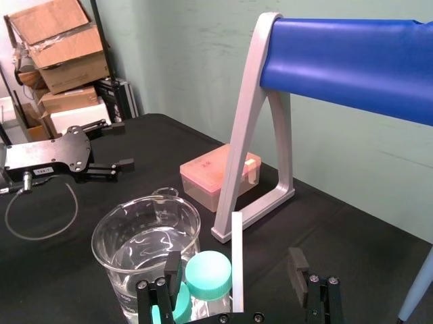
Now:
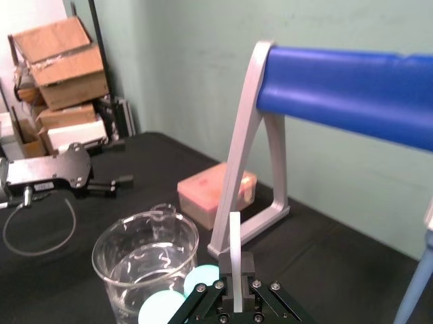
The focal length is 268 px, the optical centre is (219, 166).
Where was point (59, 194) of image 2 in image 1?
[59, 178]
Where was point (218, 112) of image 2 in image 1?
[221, 92]
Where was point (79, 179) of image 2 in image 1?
[79, 163]
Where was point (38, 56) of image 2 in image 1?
[36, 37]
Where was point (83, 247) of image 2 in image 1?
[86, 231]
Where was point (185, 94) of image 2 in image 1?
[187, 74]
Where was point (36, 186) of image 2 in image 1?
[35, 171]
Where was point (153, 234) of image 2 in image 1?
[156, 218]
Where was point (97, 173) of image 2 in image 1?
[97, 157]
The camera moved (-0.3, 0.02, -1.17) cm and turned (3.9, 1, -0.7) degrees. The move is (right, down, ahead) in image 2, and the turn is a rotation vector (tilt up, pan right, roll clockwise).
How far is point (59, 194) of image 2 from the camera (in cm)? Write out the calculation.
In image 1: (59, 178)
Lens distortion: small
Corrected for the turn = (59, 178) rotated by (-3.9, -1, 0.7) degrees = (51, 195)
Parallax in x = 51 - 59 = -8 px, too small to triangulate
Depth by eye ≈ 53.2 cm
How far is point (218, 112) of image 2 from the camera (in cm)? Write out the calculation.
In image 1: (221, 92)
Lens distortion: small
Corrected for the turn = (221, 92) rotated by (-3.9, -1, 0.7) degrees = (217, 111)
Parallax in x = 217 - 218 = -1 px, too small to triangulate
Depth by eye ≈ 100.8 cm
